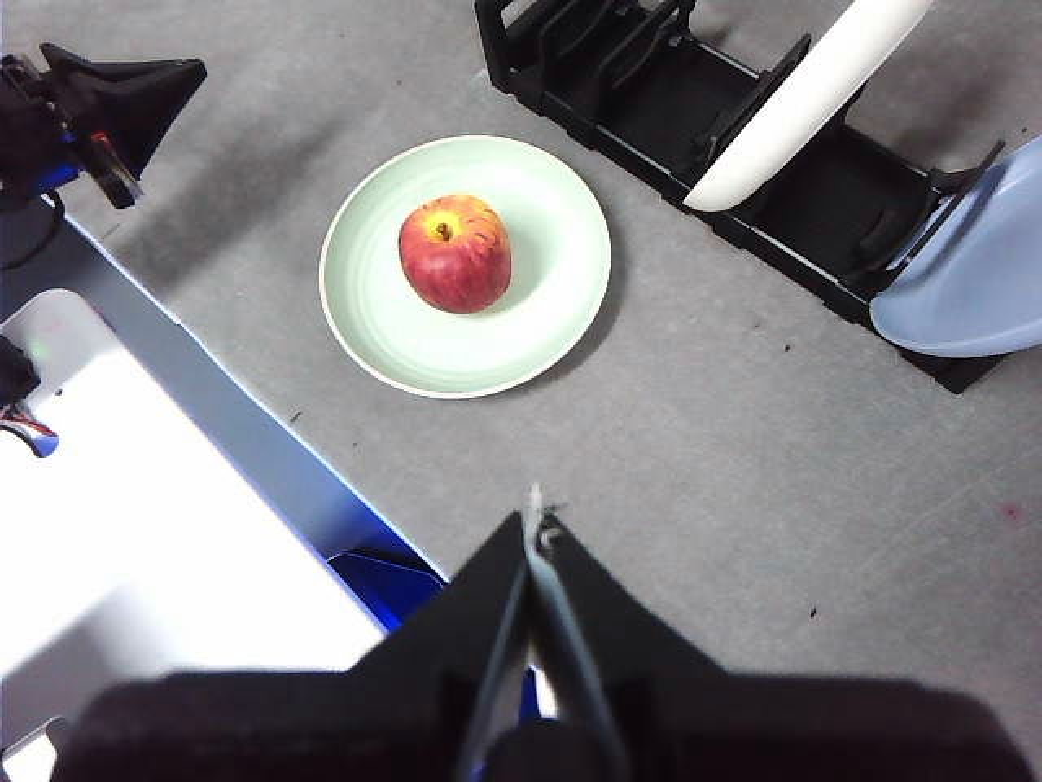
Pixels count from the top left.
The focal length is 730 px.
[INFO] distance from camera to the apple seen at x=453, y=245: 0.450 m
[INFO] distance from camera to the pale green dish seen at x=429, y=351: 0.496 m
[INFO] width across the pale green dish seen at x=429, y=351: 0.197 m
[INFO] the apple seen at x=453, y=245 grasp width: 0.069 m
